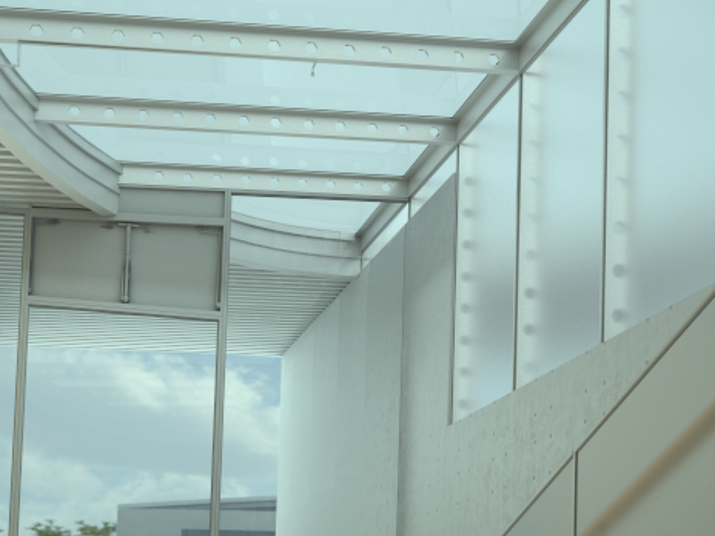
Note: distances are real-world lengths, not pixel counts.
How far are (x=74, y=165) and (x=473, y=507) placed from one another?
5.04 metres

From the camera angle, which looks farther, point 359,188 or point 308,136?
point 359,188

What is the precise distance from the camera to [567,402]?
9272 millimetres

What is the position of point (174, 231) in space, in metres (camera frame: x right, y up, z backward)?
(-1.88, 0.34, -13.83)

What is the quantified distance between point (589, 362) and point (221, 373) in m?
5.37

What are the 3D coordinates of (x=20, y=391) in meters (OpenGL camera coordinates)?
(-3.33, -1.22, -12.94)

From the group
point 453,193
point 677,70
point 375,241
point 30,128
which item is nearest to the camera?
point 677,70

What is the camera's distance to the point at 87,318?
43.7 feet

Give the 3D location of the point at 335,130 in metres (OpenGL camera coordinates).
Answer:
(-0.21, 1.21, -12.60)

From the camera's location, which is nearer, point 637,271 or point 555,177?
point 637,271

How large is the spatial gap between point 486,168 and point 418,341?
2.22m

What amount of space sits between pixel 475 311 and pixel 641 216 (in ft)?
11.0

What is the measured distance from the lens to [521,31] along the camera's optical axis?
11.0 m

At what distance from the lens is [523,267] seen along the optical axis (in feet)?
34.9

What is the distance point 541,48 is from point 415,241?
3.51 meters

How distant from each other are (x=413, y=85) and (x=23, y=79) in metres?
3.34

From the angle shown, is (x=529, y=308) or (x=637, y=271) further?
(x=529, y=308)

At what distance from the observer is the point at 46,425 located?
509 inches

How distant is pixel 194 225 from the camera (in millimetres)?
13870

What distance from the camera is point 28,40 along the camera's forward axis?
34.0 ft

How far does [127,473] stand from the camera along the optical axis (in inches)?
511

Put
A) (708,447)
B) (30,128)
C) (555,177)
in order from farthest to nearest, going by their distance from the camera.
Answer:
(30,128), (555,177), (708,447)

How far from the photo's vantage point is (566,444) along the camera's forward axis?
362 inches
